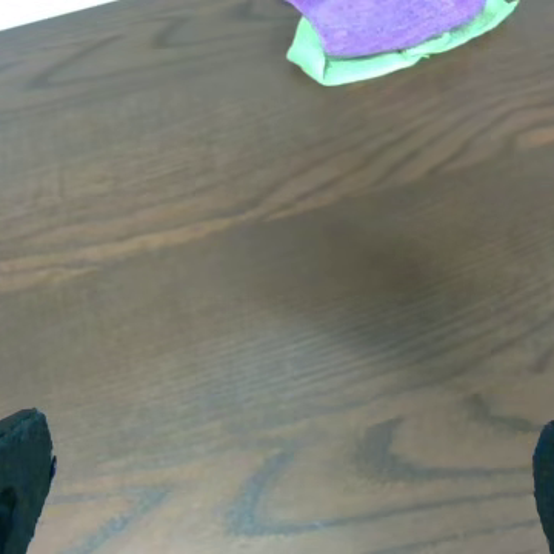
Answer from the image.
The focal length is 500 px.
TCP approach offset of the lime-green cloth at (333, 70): 0.44 metres
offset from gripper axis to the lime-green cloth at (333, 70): 0.04 metres to the right, then 0.05 metres up
